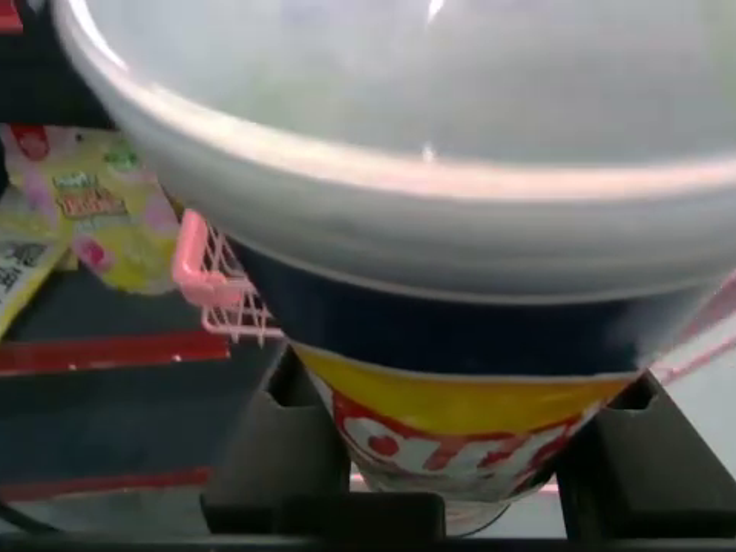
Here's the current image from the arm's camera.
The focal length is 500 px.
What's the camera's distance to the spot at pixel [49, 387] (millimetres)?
around 1000 mm

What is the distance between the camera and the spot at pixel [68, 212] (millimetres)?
around 564 mm

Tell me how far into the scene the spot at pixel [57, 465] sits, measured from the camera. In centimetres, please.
around 93.1 cm

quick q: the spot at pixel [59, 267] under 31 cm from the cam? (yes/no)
no

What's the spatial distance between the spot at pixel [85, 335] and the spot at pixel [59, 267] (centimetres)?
around 11.0 cm

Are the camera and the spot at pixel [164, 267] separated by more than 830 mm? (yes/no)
no

